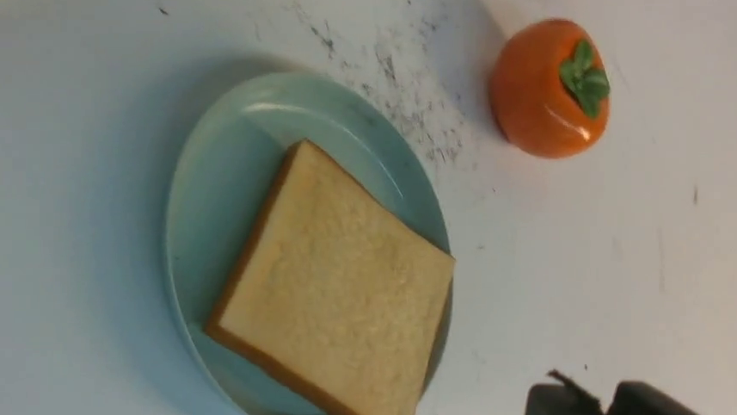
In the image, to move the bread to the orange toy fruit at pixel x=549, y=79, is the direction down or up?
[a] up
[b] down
a
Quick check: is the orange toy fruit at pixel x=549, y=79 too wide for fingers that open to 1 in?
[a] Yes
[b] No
a
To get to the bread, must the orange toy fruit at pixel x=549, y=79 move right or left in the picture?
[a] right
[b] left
b
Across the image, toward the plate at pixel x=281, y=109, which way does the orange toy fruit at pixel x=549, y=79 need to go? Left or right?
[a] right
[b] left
b
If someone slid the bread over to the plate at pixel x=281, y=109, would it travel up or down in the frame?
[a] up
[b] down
a
